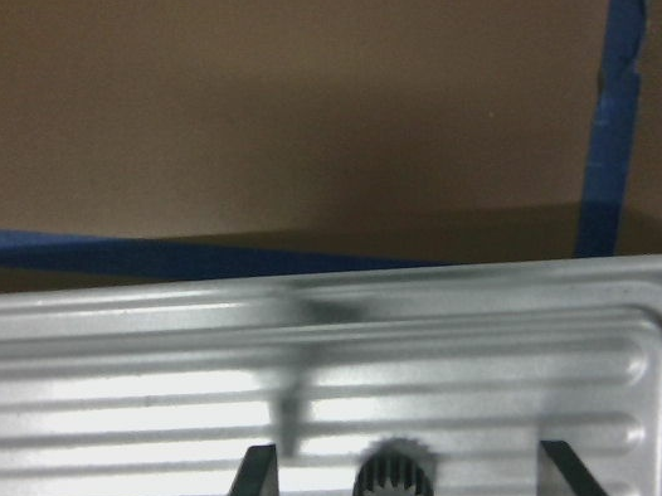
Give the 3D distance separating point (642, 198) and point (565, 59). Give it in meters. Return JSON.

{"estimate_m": 0.038}

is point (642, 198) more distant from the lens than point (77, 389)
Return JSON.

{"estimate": false}

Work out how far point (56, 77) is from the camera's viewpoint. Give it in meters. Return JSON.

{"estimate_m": 0.149}

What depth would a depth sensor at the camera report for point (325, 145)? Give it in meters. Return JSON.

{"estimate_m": 0.145}

